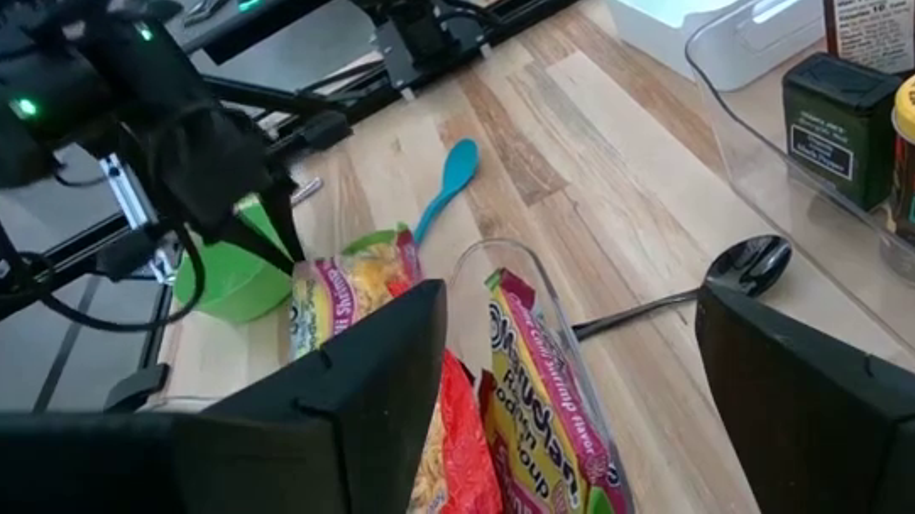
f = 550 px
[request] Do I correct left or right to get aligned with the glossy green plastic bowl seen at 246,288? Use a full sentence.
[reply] In the photo, the glossy green plastic bowl seen at 246,288 is found to the left of the gripper.
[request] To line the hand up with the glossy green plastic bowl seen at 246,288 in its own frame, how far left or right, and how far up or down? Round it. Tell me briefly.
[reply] Shift 24 centimetres to the left and 16 centimetres down.
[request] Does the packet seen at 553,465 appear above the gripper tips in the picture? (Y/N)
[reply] N.
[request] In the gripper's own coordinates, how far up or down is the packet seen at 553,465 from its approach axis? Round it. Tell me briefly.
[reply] The gripper should go 11 centimetres down.
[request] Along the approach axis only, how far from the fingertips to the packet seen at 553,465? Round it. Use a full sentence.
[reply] Projected onto the approach axis, the distance from the fingertips to the packet seen at 553,465 comes to 7 centimetres.
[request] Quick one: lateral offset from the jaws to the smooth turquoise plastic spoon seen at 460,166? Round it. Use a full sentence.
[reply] The TCP must translate sideways to align with the smooth turquoise plastic spoon seen at 460,166, by 7 centimetres to the left.
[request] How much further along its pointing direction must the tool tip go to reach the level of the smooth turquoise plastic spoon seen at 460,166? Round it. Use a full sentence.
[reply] For the fingertips to be even with the smooth turquoise plastic spoon seen at 460,166, the arm must advance 41 centimetres.
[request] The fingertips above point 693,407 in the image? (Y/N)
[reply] Y.
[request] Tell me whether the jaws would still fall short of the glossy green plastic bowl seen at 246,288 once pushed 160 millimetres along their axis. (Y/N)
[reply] Y
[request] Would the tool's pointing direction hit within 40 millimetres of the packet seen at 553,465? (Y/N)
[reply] N
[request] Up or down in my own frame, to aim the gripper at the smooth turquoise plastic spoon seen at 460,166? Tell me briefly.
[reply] Move down.
